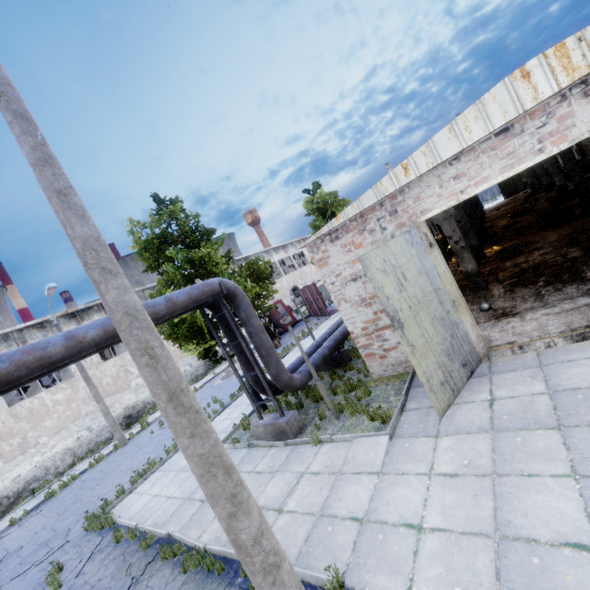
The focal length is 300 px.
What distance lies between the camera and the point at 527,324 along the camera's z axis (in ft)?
26.7

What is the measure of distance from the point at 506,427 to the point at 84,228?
7359mm

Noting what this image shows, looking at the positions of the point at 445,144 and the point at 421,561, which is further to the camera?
the point at 445,144

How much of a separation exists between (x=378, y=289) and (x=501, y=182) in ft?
166

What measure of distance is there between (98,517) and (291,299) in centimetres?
1109

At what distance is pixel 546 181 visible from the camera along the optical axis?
2794 centimetres

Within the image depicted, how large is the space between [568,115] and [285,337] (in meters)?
22.8

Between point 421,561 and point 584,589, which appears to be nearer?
point 584,589

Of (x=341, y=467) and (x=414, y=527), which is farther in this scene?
(x=341, y=467)

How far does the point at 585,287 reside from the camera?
27.8 feet

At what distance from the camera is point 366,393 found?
8.89m

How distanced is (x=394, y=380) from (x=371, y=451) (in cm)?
309

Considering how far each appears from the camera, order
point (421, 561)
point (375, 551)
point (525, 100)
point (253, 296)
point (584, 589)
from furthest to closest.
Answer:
point (253, 296)
point (525, 100)
point (375, 551)
point (421, 561)
point (584, 589)

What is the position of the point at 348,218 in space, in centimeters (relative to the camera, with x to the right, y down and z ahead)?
(153, -219, 839)

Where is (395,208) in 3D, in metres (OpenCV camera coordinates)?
(2.68, -2.31, 7.92)

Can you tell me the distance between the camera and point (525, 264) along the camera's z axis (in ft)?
42.2

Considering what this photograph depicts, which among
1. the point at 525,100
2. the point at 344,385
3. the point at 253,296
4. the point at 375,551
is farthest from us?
the point at 253,296

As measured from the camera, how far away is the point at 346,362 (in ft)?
39.9

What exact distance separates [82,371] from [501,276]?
23189 millimetres

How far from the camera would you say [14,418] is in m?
18.3

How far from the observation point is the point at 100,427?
70.0 feet

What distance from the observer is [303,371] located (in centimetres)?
1025

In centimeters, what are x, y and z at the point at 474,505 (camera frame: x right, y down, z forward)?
(264, 310, 434)
